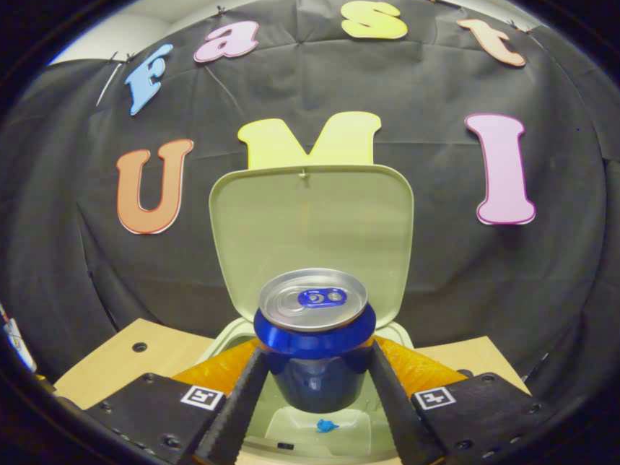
[request] Is the lid seen at (312, 234) farther from the camera than the spot at (288, 389)?
[reply] Yep
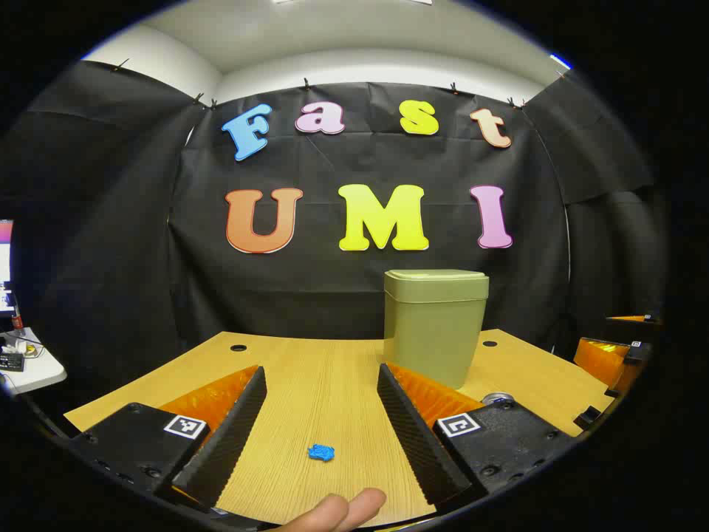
[request] Is the spot at (411, 264) farther from the camera than the blue crumpled paper seen at (321, 452)?
[reply] Yep
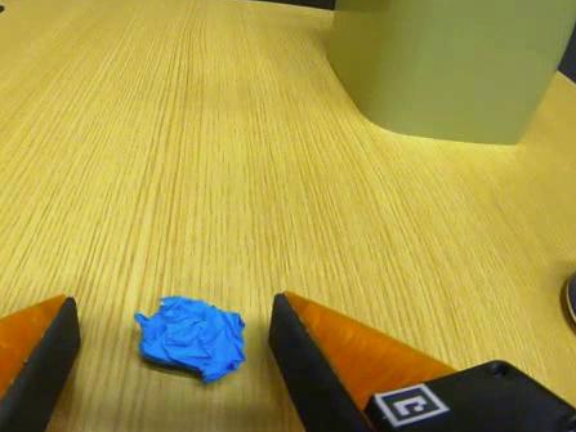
[request] Is the spot at (246, 347) farther from the camera than the desk seen at (31, 157)?
[reply] Nope
